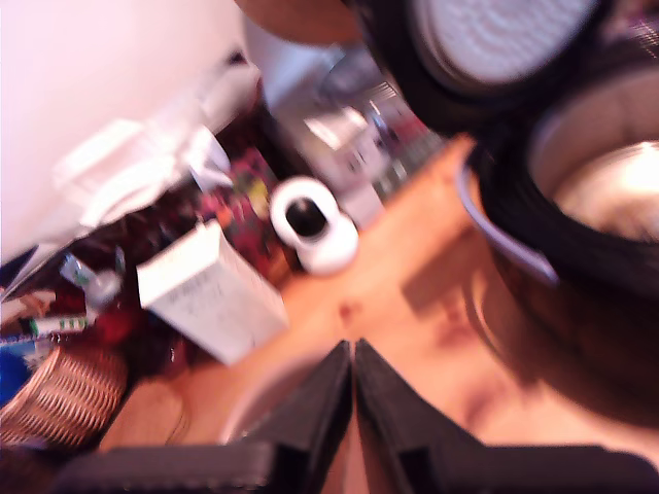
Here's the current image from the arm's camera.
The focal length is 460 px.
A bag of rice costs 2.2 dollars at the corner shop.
Input: The white box @ <211, 292> nearer to the lens than the wooden table @ <402, 262>? Write 1 for yes and 0 for no.
Output: 1
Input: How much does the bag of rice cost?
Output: 2.2 dollars
Input: How much distance separates the camera from point <555, 218>?
Output: About 29.5 cm.
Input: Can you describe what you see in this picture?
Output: A blurry, tilted view shows a cluttered surface with a white box, a small white camera-like device, a wicker basket and a large dark-rimmed pot with its lid open.
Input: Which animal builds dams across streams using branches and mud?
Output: Beavers build dams across streams using branches and mud.
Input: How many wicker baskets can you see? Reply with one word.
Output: One
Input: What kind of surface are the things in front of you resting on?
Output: They are resting on a light brown wooden surface.
